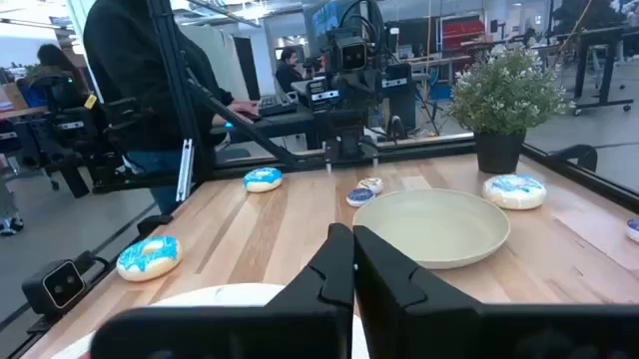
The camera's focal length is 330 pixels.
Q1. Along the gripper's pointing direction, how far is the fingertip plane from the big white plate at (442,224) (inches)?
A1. about 12.1 in

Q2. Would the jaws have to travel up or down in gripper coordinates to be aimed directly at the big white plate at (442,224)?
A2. down

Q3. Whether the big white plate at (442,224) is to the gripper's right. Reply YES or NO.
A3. YES

